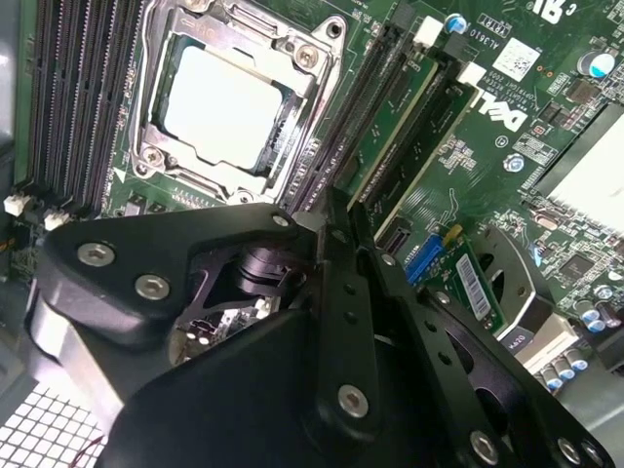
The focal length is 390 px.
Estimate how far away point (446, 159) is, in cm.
16.8
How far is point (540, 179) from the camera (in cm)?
16.7
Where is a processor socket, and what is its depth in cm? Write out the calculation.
Position in the image: (239, 85)
Opposite edges: (140, 86), (321, 116)
Size in pixels = √((321 − 140)² + (116 − 86)²) = 183 px
Real size ≈ 7.7 cm
Depth = focal length × real size ÷ size in pixels = 390 × 7.7 ÷ 183 = 16.4 cm
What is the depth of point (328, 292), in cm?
8.7
